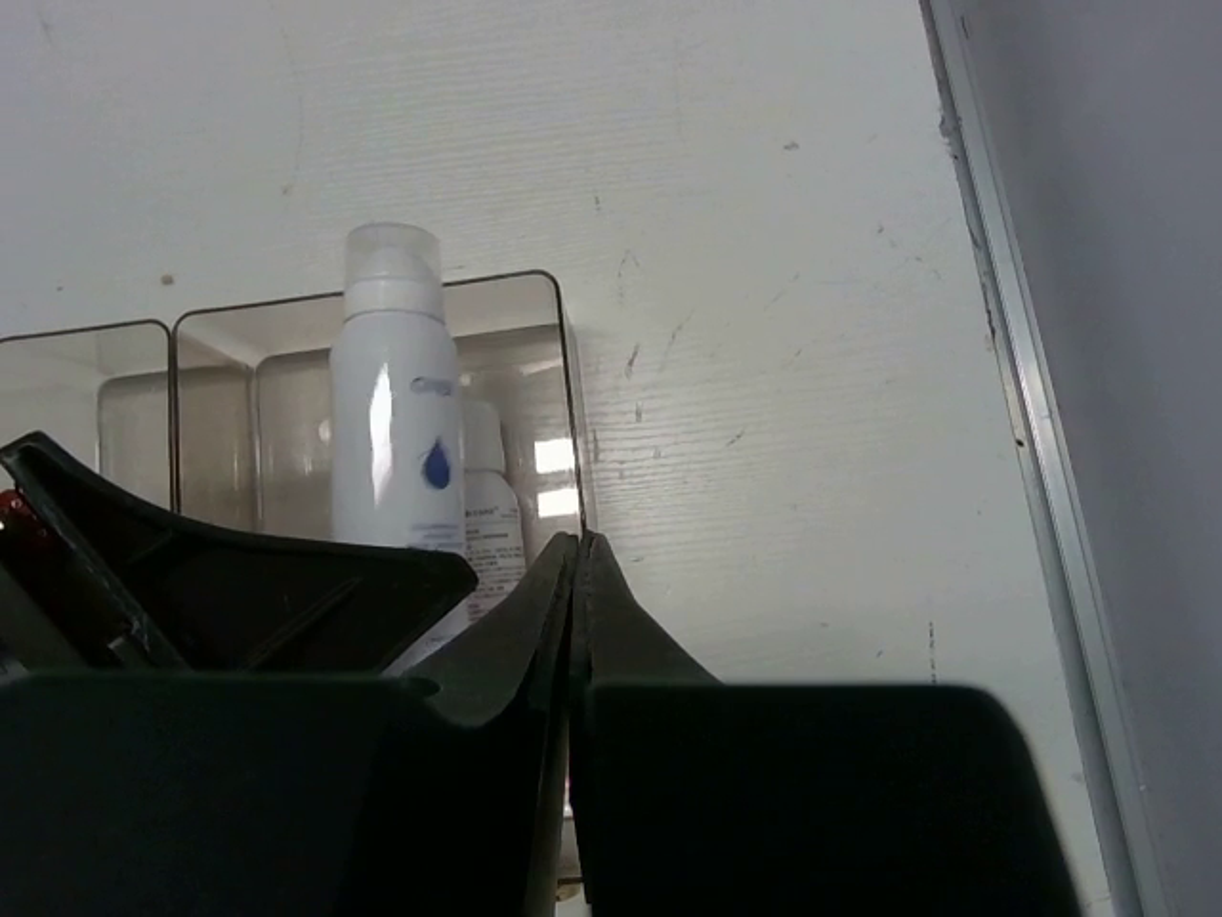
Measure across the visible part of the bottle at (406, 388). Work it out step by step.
Real span ≈ 3.7 cm
Endpoints: (333, 388), (457, 388)
Span in the image = 457 - 333 = 124 px
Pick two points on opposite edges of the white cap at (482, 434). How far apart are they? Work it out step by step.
Real span ≈ 3.1 cm
Endpoints: (481, 399), (485, 471)
Span in the image = √((485 - 481)² + (471 - 399)²) = 72 px
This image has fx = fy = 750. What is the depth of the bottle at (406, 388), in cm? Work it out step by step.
Depth = focal length · real span / span in the image = 750 · 3.7 / 124 = 22.4 cm
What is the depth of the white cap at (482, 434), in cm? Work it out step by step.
Depth = focal length · real span / span in the image = 750 · 3.1 / 72 = 32.3 cm
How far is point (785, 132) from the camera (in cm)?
36.0
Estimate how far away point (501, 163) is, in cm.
36.6
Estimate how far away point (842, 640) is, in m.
0.325
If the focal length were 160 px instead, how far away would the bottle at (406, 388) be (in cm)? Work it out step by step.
Depth = focal length · real span / span in the image = 160 · 3.7 / 124 = 4.8 cm
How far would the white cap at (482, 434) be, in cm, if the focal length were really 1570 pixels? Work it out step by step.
Depth = focal length · real span / span in the image = 1570 · 3.1 / 72 = 67.6 cm
